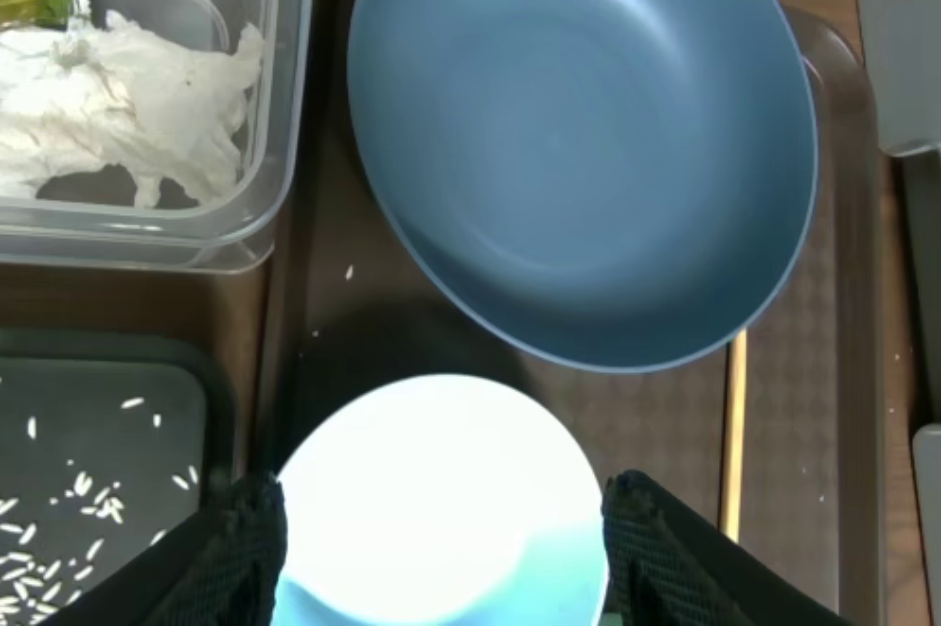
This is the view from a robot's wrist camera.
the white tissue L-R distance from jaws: 9.9 cm to the left.
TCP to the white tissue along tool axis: 11.7 cm.
